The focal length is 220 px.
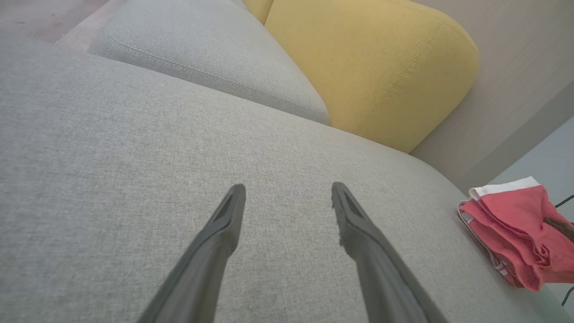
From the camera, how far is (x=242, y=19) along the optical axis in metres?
0.879

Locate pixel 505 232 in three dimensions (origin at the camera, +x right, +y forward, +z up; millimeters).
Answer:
(289, 276, -81)

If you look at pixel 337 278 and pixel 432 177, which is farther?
pixel 432 177

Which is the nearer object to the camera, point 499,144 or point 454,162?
point 499,144

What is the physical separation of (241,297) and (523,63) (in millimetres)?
871

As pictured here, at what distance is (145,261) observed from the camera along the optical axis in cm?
11.2

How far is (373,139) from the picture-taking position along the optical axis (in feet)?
2.122

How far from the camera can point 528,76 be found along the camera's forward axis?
1.778 feet

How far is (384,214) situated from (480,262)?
0.176 metres

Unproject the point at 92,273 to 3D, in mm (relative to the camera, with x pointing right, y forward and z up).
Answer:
(-91, 98, -48)

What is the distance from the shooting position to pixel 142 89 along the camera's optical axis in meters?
0.221

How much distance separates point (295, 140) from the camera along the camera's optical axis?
284 mm

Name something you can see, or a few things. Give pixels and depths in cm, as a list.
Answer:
- grey cushion [202, 50]: 44.9 cm
- yellow cushion [372, 67]: 58.2 cm

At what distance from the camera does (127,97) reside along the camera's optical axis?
7.88 inches

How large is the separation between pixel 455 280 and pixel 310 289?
0.631ft

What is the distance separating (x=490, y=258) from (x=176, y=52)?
63.4 cm

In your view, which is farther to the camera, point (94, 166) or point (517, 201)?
point (517, 201)

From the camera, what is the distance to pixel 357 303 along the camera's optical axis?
153mm
